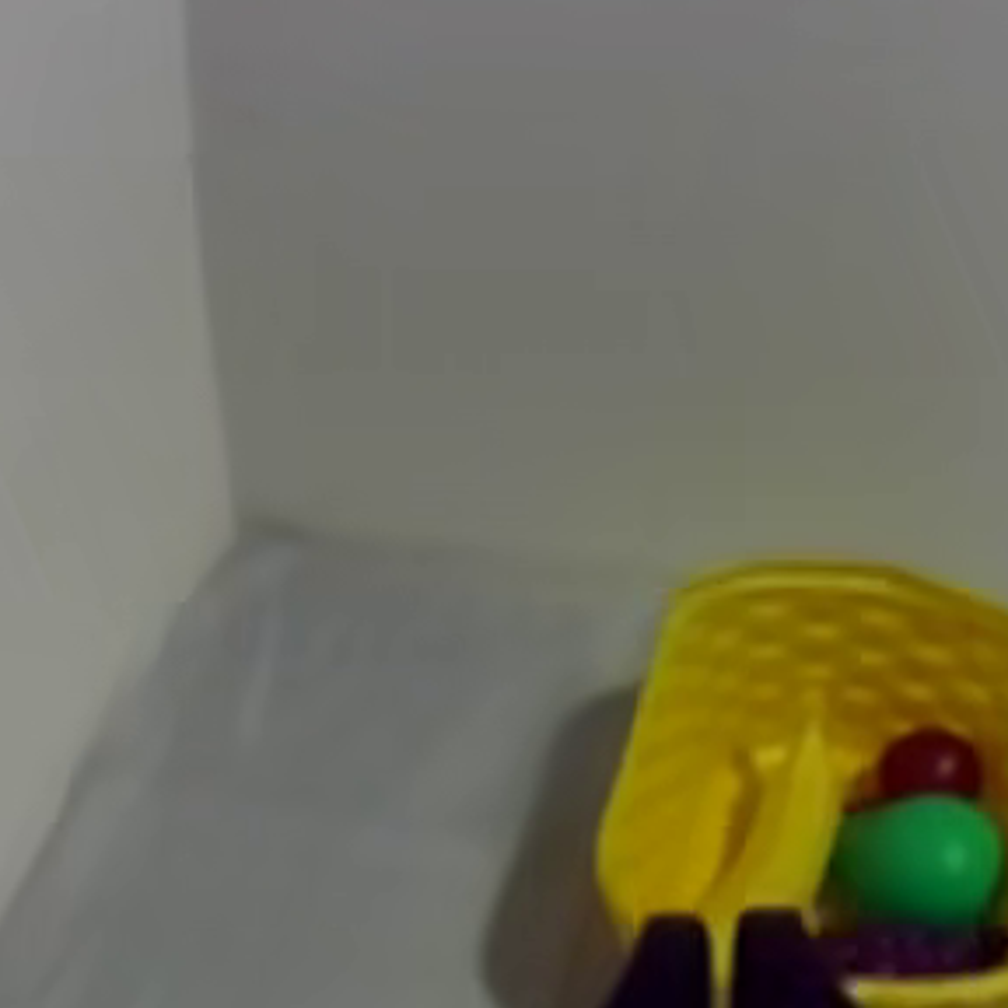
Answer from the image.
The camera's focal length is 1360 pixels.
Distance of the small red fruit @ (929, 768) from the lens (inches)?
24.9 inches
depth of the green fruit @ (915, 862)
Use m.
0.573 metres
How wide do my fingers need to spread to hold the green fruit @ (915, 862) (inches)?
3.0 inches
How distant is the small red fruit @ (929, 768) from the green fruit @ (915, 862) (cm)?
7.0 centimetres
